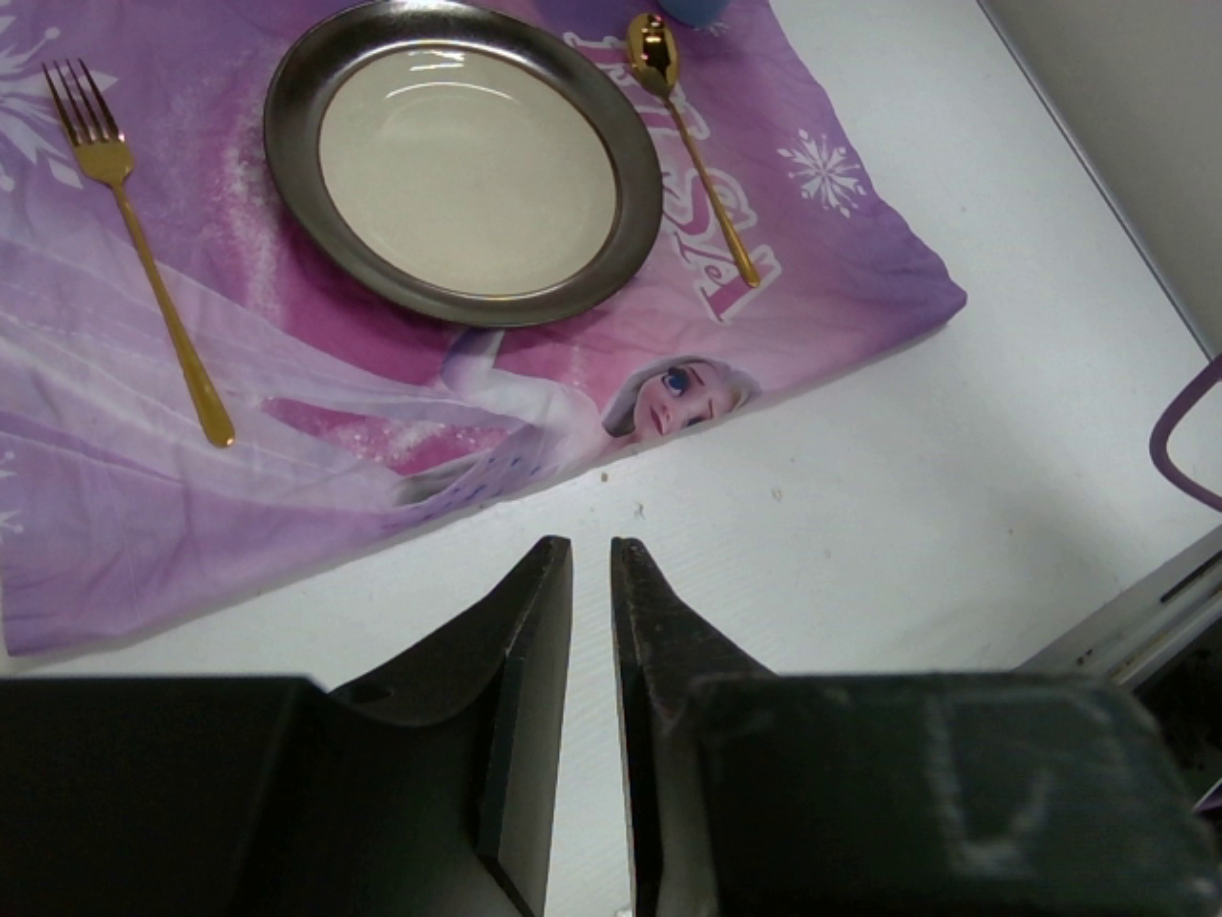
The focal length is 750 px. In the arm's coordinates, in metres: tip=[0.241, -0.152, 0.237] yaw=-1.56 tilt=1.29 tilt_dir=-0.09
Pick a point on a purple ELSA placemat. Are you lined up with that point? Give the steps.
Purple ELSA placemat: pixel (384, 419)
Spot straight below the gripper: (453, 677)
Gap right in the image: about -0.045 m
Gap up in the image: about 0.120 m
Image right, in the arm's axes = (cos(yaw), sin(yaw)) = (cos(-1.56), sin(-1.56)) = (0.011, -1.000)
Image up, in the arm's axes = (-sin(yaw), cos(yaw)) = (1.000, 0.011)
Move = gap right * image right + gap up * image up = -0.045 * (0.011, -1.000) + 0.120 * (1.000, 0.011) = (0.120, 0.046) m
New position = tip + move = (0.241, -0.152) + (0.120, 0.046) = (0.361, -0.106) m
Distance to move = sqrt(0.120^2 + 0.046^2) = 0.129 m
Lined up (within 0.02 m)? 0.129 >= 0.02, so no
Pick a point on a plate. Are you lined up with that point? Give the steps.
Plate: pixel (468, 167)
Spot straight below the gripper: (453, 677)
Gap right in the image: about -0.016 m (as if seen from straight overhead; perspective puts the point's pixel right of the landing spot)
Gap up in the image: about 0.287 m
Image right, in the arm's axes = (cos(yaw), sin(yaw)) = (cos(-1.56), sin(-1.56)) = (0.011, -1.000)
Image up, in the arm's axes = (-sin(yaw), cos(yaw)) = (1.000, 0.011)
Move = gap right * image right + gap up * image up = -0.016 * (0.011, -1.000) + 0.287 * (1.000, 0.011) = (0.287, 0.019) m
New position = tip + move = (0.241, -0.152) + (0.287, 0.019) = (0.528, -0.133) m
Distance to move = sqrt(0.287^2 + 0.019^2) = 0.288 m
Lined up (within 0.02 m)? 0.288 >= 0.02, so no
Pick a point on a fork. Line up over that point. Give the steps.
Fork: pixel (104, 153)
Spot straight below the gripper: (453, 677)
Gap right in the image: about -0.193 m
Gap up in the image: about 0.243 m
Image right, in the arm's axes = (cos(yaw), sin(yaw)) = (cos(-1.56), sin(-1.56)) = (0.011, -1.000)
Image up, in the arm's axes = (-sin(yaw), cos(yaw)) = (1.000, 0.011)
Move = gap right * image right + gap up * image up = -0.193 * (0.011, -1.000) + 0.243 * (1.000, 0.011) = (0.241, 0.196) m
New position = tip + move = (0.241, -0.152) + (0.241, 0.196) = (0.482, 0.044) m
Distance to move = sqrt(0.241^2 + 0.196^2) = 0.311 m
Already lined up (within 0.02 m)? 0.311 >= 0.02, so no
